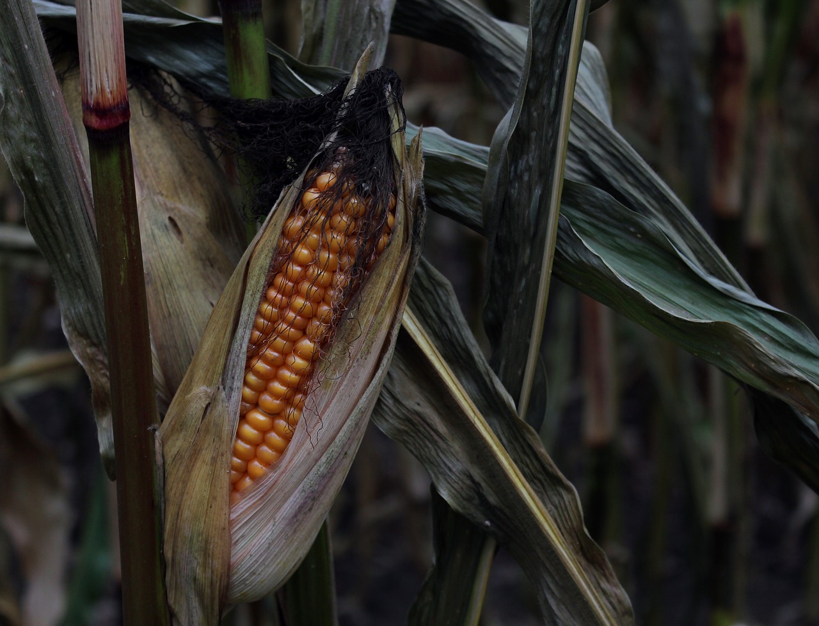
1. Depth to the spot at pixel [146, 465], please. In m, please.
0.424 m.
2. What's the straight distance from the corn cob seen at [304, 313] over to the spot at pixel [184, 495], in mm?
87 mm.
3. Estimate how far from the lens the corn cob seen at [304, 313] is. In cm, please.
44.4 cm.
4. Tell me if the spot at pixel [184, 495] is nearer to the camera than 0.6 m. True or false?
True.
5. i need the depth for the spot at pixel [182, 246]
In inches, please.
19.7 in.
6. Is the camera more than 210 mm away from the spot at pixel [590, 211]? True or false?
True.
